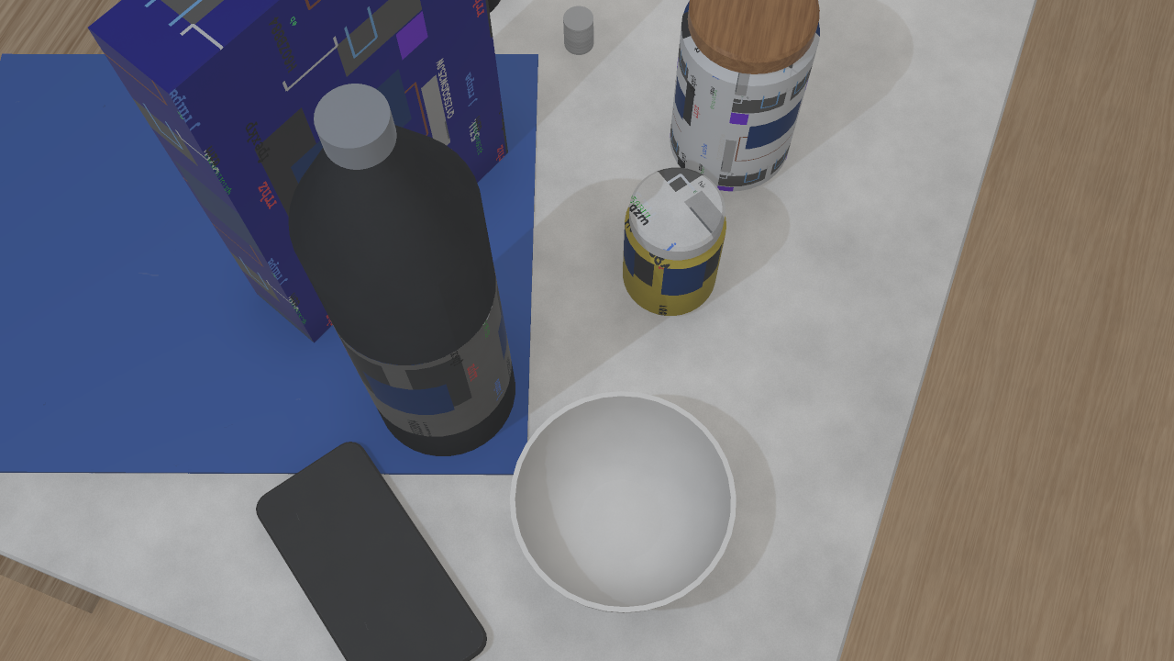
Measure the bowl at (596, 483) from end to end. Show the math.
Actual size ≈ 12.8 cm
Edge pixels: (531, 437), (714, 566)
Apparent size = √((714 - 531)² + (566 - 437)²) = 224 px
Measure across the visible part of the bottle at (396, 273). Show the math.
Actual size ≈ 8.5 cm
Edge pixels: (326, 310), (486, 226)
Apparent size = √((486 - 326)² + (310 - 226)²) = 181 px
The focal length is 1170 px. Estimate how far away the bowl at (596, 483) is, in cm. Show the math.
Distance = focal length · actual size / apparent size = 1170 · 12.8 / 224 = 66.9 cm
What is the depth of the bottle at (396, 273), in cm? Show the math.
Distance = focal length · actual size / apparent size = 1170 · 8.5 / 181 = 54.9 cm
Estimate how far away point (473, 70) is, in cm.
70.1
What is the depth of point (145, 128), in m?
0.825
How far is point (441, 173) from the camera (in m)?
0.507
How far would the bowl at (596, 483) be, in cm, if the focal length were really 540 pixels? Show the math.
Distance = focal length · actual size / apparent size = 540 · 12.8 / 224 = 30.9 cm
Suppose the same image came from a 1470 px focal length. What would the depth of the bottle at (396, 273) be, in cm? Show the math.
Distance = focal length · actual size / apparent size = 1470 · 8.5 / 181 = 69.0 cm
